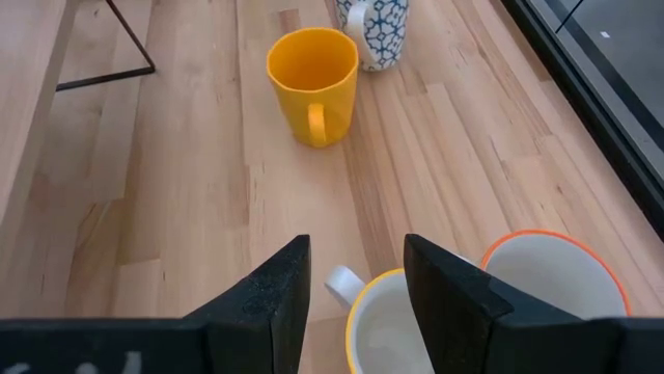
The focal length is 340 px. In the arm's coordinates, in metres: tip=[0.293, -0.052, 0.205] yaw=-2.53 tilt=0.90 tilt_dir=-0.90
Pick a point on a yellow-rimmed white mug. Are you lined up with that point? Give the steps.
Yellow-rimmed white mug: pixel (386, 349)
Spot straight below the gripper: (362, 311)
Error right in the image: about 0.019 m
Error up in the image: about -0.015 m
Image right, in the arm's axes = (cos(yaw), sin(yaw)) = (cos(-2.53), sin(-2.53)) = (-0.819, -0.574)
Image up, in the arm's axes = (-sin(yaw), cos(yaw)) = (0.574, -0.819)
Move = error right * image right + error up * image up = 0.019 * (-0.819, -0.574) + (-0.015) * (0.574, -0.819) = (-0.024, 0.001) m
Target = tip + move = (0.293, -0.052) + (-0.024, 0.001) = (0.269, -0.051) m
Length of the move = sqrt((-0.024)^2 + 0.001^2) = 0.024 m
Lined up (within 0.02 m)? 0.024 >= 0.02, so no
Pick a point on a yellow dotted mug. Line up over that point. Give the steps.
Yellow dotted mug: pixel (312, 56)
Spot straight below the gripper: (362, 311)
Error right in the image: about -0.042 m
Error up in the image: about 0.262 m
Image right, in the arm's axes = (cos(yaw), sin(yaw)) = (cos(-2.53), sin(-2.53)) = (-0.819, -0.574)
Image up, in the arm's axes = (-sin(yaw), cos(yaw)) = (0.574, -0.819)
Move = error right * image right + error up * image up = -0.042 * (-0.819, -0.574) + 0.262 * (0.574, -0.819) = (0.185, -0.190) m
Target = tip + move = (0.293, -0.052) + (0.185, -0.190) = (0.478, -0.242) m
Length of the move = sqrt(0.185^2 + (-0.190)^2) = 0.265 m
Lined up to begin with (within 0.02 m)? 0.265 >= 0.02, so no
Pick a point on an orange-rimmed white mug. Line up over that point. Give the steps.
Orange-rimmed white mug: pixel (535, 259)
Spot straight below the gripper: (362, 311)
Error right in the image: about 0.119 m
Error up in the image: about 0.035 m
Image right, in the arm's axes = (cos(yaw), sin(yaw)) = (cos(-2.53), sin(-2.53)) = (-0.819, -0.574)
Image up, in the arm's axes = (-sin(yaw), cos(yaw)) = (0.574, -0.819)
Move = error right * image right + error up * image up = 0.119 * (-0.819, -0.574) + 0.035 * (0.574, -0.819) = (-0.077, -0.097) m
Target = tip + move = (0.293, -0.052) + (-0.077, -0.097) = (0.216, -0.149) m
Length of the move = sqrt((-0.077)^2 + (-0.097)^2) = 0.124 m
Lined up to begin with (within 0.02 m)? 0.124 >= 0.02, so no
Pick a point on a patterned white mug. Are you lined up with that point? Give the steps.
Patterned white mug: pixel (371, 19)
Spot straight below the gripper: (362, 311)
Error right in the image: about 0.021 m
Error up in the image: about 0.292 m
Image right, in the arm's axes = (cos(yaw), sin(yaw)) = (cos(-2.53), sin(-2.53)) = (-0.819, -0.574)
Image up, in the arm's axes = (-sin(yaw), cos(yaw)) = (0.574, -0.819)
Move = error right * image right + error up * image up = 0.021 * (-0.819, -0.574) + 0.292 * (0.574, -0.819) = (0.150, -0.251) m
Target = tip + move = (0.293, -0.052) + (0.150, -0.251) = (0.443, -0.303) m
Length of the move = sqrt(0.150^2 + (-0.251)^2) = 0.292 m
Lined up (within 0.02 m)? 0.292 >= 0.02, so no
